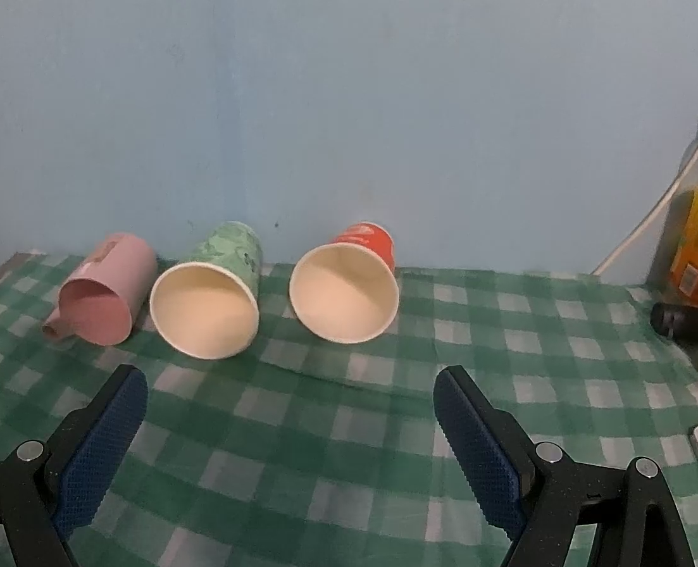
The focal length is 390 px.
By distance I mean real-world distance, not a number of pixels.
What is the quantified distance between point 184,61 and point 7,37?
27.0 centimetres

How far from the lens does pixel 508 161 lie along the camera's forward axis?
34.9cm

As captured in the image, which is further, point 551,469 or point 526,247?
point 526,247

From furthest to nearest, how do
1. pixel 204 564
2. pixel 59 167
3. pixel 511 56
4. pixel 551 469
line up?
1. pixel 59 167
2. pixel 511 56
3. pixel 204 564
4. pixel 551 469

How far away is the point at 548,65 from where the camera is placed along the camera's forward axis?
29.0 cm

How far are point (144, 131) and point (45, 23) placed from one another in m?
0.197

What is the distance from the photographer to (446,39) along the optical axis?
0.289 meters

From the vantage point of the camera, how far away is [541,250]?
0.400 meters

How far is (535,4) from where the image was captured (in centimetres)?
25.8

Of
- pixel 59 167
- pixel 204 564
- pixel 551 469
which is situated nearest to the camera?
pixel 551 469

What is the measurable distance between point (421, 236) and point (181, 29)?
31.7 cm

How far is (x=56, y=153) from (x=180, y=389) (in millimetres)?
339

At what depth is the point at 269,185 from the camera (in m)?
0.377

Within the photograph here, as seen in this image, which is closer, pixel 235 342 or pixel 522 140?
pixel 235 342

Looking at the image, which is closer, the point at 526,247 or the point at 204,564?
the point at 204,564

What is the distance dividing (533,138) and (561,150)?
35mm

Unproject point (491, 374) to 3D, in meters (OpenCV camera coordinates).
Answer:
(0.118, 0.074, 0.300)

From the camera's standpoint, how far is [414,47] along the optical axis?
29.6 centimetres

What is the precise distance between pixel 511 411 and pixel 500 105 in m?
0.263

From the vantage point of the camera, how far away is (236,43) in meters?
0.297

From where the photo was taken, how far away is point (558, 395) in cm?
27.8

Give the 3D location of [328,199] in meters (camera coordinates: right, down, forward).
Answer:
(-0.019, -0.083, 0.384)

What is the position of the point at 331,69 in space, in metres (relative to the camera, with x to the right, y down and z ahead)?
(-0.010, -0.190, 0.312)
